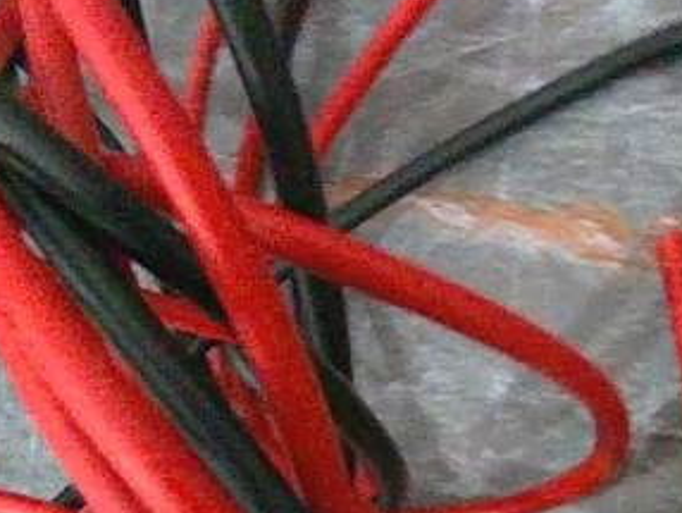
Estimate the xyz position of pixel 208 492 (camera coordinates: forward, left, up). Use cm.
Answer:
(5.5, 0.8, -1.4)

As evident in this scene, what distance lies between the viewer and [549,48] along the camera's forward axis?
10.4cm

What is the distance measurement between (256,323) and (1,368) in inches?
5.45

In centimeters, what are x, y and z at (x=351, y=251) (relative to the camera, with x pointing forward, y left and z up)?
(7.0, -0.1, 0.0)

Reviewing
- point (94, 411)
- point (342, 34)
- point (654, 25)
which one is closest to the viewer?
point (94, 411)

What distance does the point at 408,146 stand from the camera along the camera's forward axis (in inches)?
4.62

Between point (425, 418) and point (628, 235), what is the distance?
1.35 inches

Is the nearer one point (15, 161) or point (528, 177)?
point (15, 161)

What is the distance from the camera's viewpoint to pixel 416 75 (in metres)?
0.117

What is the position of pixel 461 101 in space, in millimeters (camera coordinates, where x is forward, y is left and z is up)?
(112, -14, 18)

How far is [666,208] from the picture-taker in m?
0.094

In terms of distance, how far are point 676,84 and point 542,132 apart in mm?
16

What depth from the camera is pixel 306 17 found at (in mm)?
131

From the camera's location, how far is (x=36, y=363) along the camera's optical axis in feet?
0.187

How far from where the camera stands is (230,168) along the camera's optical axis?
0.460ft

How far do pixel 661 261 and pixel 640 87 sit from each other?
0.018 meters

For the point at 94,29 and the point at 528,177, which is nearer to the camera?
the point at 94,29

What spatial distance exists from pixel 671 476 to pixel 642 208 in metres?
0.028

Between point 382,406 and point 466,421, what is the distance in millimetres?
13

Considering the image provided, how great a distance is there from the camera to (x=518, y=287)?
105mm

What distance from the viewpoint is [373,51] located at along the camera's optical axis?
0.119 m

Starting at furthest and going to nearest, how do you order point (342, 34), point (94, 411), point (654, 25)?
point (342, 34)
point (654, 25)
point (94, 411)
